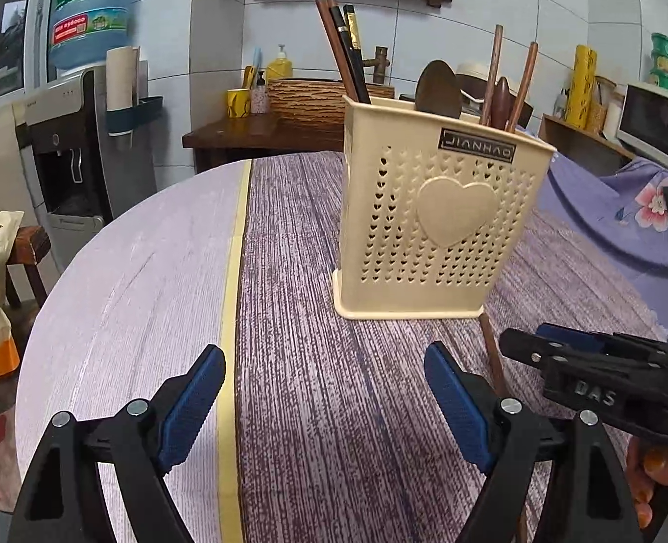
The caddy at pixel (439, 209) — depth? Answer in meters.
0.172m

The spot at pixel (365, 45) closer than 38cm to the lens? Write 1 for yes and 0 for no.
0

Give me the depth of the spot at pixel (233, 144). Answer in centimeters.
72.0cm

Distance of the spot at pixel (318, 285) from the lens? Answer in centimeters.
25.8cm

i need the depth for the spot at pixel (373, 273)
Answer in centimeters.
20.7cm

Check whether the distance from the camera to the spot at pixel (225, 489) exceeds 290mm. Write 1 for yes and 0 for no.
0

